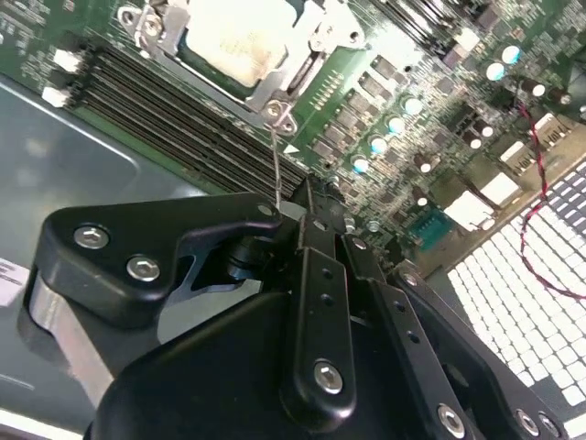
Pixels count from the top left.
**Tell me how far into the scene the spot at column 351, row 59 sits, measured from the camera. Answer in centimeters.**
Estimated at 18.1 cm.

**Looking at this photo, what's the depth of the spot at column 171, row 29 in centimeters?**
I'd say 16.9 cm.

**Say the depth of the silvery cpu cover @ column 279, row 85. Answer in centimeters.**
Depth: 18.3 cm.

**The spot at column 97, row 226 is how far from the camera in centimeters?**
7.3 cm or so.

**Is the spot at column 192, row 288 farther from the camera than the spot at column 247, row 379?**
Yes.

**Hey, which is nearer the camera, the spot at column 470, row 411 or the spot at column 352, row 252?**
Pretty sure it's the spot at column 470, row 411.

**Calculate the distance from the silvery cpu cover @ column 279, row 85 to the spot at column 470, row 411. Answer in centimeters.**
15.7 cm

